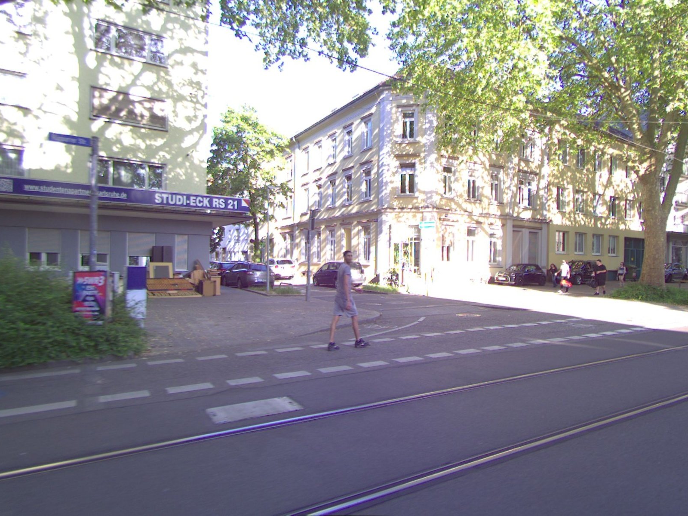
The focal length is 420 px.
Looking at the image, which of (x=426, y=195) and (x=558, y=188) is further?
(x=558, y=188)

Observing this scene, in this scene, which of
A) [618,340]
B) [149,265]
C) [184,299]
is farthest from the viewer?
[149,265]

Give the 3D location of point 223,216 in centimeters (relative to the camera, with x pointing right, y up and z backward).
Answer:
(-536, 176, -1890)

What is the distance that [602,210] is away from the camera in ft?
124

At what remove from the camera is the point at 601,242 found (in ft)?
123

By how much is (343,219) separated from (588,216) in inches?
852

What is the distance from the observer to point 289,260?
34.3 metres

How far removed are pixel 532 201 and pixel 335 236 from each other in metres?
15.6

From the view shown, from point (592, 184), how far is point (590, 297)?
71.6 feet

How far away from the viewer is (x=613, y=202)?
128 feet

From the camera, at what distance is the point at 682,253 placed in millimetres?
46069

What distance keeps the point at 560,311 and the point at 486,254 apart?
1668 cm

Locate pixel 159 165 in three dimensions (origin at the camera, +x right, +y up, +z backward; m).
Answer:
(-8.36, 4.02, -19.23)

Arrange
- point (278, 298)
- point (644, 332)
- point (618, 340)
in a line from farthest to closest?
point (278, 298) → point (644, 332) → point (618, 340)

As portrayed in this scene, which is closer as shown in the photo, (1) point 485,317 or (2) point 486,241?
(1) point 485,317

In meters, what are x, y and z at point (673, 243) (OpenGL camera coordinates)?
(35.74, 1.56, -45.73)

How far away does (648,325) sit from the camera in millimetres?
10854

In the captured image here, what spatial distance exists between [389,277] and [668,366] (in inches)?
645

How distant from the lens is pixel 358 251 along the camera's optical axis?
30429 millimetres

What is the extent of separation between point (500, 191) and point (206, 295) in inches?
892

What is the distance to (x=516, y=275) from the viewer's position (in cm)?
2795

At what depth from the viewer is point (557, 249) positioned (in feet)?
114

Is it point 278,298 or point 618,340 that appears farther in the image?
point 278,298
